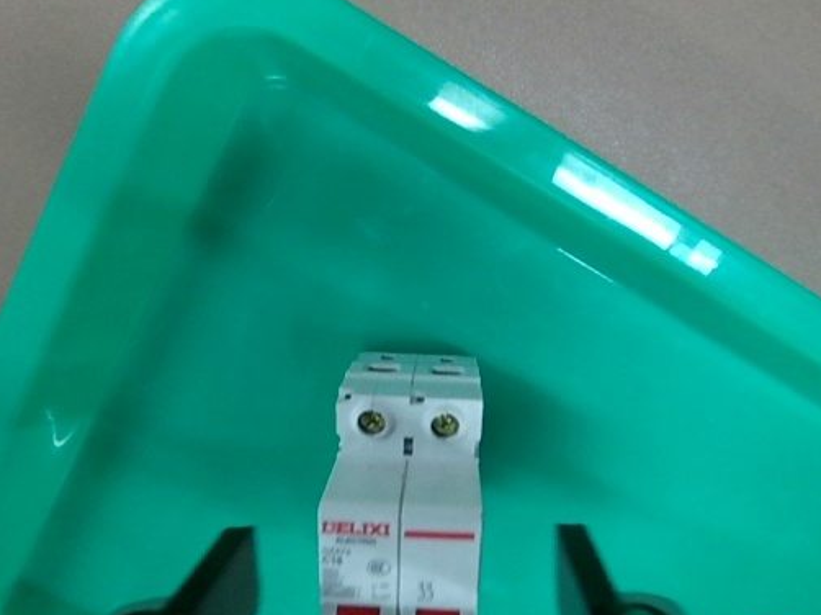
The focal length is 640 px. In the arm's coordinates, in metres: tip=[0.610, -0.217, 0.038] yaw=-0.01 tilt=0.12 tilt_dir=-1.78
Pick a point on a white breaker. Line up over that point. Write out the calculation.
White breaker: at (406, 512)
Spot straight below the gripper: (405, 547)
Error right in the picture: about 0.003 m
Error up in the picture: about 0.025 m
Picture right, in the arm's axes = (cos(yaw), sin(yaw)) = (cos(-0.01), sin(-0.01)) = (1.000, -0.010)
Picture up, in the arm's axes = (-sin(yaw), cos(yaw)) = (0.010, 1.000)
Move = error right * picture right + error up * picture up = 0.003 * (1.000, -0.010) + 0.025 * (0.010, 1.000) = (0.003, 0.025) m
New position = tip + move = (0.610, -0.217) + (0.003, 0.025) = (0.613, -0.192) m
Distance to move = sqrt(0.003^2 + 0.025^2) = 0.025 m
Lined up already (within 0.02 m)? 0.025 >= 0.02, so no
